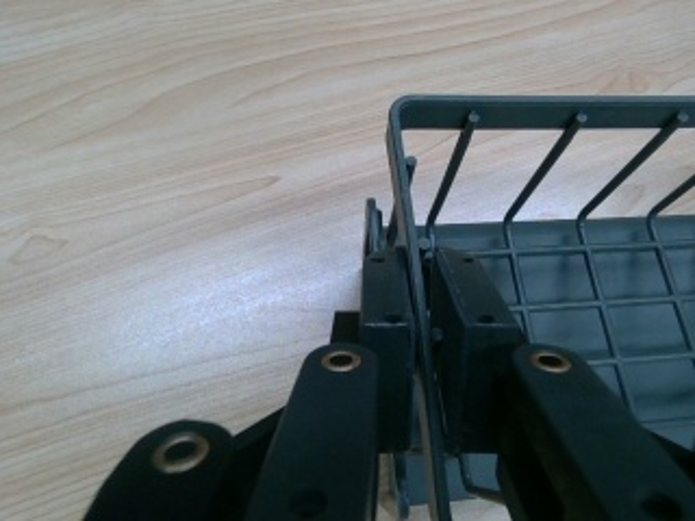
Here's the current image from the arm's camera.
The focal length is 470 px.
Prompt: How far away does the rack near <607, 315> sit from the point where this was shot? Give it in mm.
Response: 175 millimeters

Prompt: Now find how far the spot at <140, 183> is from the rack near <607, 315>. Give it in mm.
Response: 204 millimeters

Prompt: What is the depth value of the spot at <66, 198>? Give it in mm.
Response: 212 millimeters

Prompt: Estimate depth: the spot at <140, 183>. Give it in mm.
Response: 216 millimeters

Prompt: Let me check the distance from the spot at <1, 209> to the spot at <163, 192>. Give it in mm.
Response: 68 millimeters

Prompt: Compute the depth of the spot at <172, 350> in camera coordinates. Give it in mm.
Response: 189 millimeters

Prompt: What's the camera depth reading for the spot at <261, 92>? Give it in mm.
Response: 238 millimeters

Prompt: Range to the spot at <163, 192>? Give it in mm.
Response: 215 millimeters

